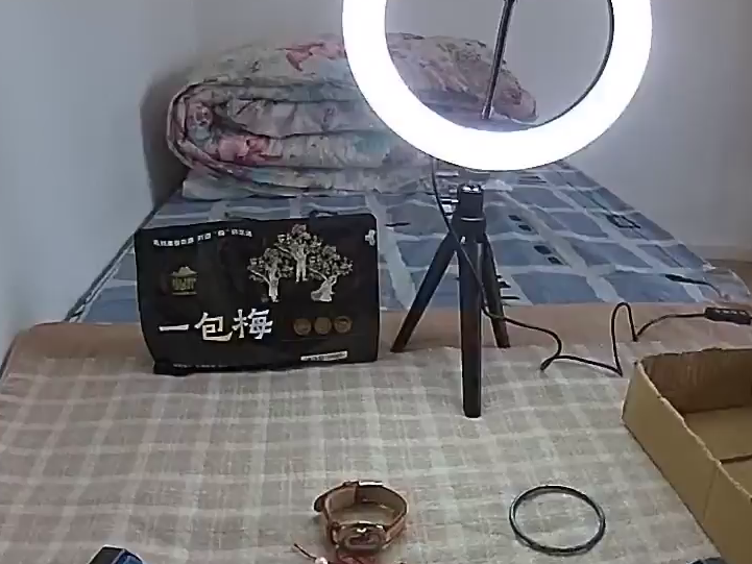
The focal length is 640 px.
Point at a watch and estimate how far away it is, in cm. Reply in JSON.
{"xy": [360, 517], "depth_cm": 45.1}
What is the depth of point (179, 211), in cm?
117.0
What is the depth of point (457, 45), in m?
1.165
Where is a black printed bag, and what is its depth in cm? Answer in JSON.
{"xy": [256, 298], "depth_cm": 60.0}
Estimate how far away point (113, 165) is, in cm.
95.7
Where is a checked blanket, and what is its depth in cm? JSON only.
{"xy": [193, 449], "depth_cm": 51.0}
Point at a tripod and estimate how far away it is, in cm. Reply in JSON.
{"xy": [470, 303], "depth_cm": 57.6}
